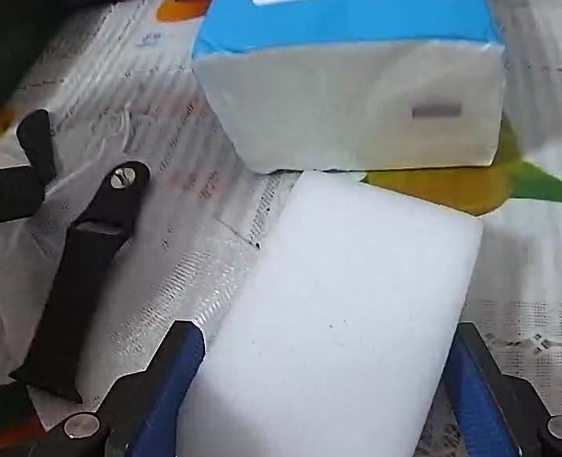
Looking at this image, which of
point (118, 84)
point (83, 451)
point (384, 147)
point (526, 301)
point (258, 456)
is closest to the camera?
point (83, 451)

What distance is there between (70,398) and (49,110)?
0.159m

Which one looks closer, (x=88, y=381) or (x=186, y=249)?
(x=88, y=381)

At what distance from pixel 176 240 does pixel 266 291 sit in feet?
0.214

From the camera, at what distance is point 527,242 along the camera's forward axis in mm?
134

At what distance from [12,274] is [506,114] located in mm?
199

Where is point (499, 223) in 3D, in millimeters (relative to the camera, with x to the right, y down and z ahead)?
(68, -1, 140)

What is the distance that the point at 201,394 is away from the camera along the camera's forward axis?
0.099 m

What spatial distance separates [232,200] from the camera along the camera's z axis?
0.169m

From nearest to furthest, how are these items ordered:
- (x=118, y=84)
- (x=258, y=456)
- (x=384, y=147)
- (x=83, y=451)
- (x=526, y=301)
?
(x=83, y=451)
(x=258, y=456)
(x=526, y=301)
(x=384, y=147)
(x=118, y=84)

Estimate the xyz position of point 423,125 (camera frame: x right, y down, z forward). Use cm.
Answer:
(4.3, -3.1, 14.1)

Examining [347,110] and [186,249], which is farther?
[186,249]

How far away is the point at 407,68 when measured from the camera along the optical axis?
12.3 centimetres

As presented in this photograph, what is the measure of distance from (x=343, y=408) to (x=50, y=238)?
13.3 cm

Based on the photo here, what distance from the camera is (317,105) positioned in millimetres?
140

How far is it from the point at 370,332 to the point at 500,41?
0.271 feet

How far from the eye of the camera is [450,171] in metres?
0.156

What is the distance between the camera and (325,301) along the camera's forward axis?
0.105 metres

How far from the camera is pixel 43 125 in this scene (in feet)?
0.716

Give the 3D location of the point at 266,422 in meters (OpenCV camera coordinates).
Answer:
(-0.004, 0.040, 0.094)

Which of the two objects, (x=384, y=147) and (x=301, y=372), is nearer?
(x=301, y=372)

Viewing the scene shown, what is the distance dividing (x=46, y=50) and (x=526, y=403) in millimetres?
316

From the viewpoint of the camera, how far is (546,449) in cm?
6.5
